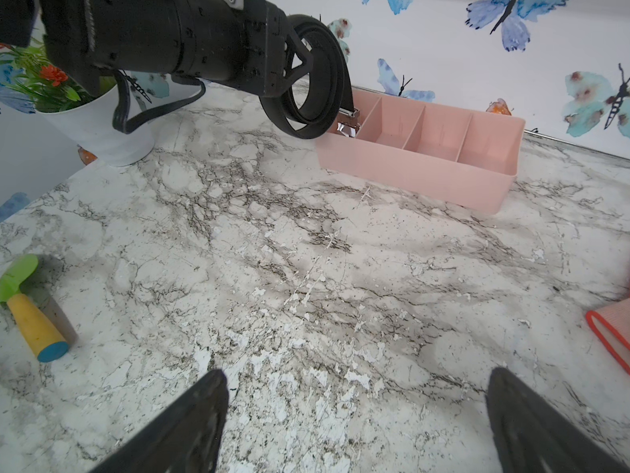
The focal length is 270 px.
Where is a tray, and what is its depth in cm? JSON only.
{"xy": [424, 140], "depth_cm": 45.0}
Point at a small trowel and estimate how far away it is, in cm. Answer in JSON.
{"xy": [49, 345], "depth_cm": 29.9}
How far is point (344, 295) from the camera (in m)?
0.328
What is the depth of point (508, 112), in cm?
48.9
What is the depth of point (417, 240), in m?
0.362
